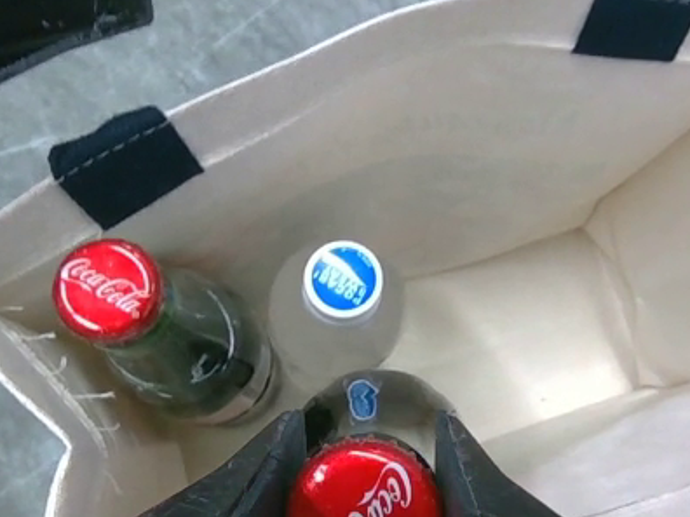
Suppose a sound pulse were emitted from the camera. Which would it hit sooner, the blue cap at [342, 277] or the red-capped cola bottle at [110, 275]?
the red-capped cola bottle
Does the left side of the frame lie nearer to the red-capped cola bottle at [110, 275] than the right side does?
yes
